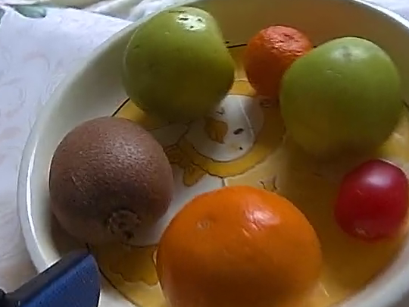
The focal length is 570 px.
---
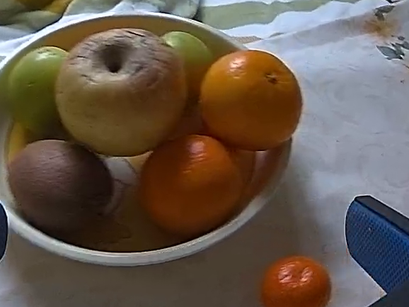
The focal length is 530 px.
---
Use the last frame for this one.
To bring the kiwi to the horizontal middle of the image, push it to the right.
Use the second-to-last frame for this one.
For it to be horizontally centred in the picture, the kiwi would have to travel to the right.
